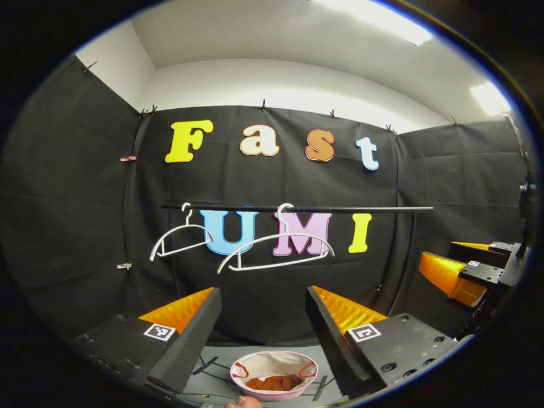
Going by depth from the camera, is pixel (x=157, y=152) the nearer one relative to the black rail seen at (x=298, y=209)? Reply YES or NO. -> NO.
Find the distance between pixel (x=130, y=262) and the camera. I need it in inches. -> 33.0 in.
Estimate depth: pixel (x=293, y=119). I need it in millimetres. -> 1094 mm.
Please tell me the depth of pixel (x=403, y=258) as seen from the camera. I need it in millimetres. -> 1047 mm.
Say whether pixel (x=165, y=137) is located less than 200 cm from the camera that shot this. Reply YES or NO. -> YES.
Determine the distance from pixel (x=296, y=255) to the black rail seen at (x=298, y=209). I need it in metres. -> 0.644 m.
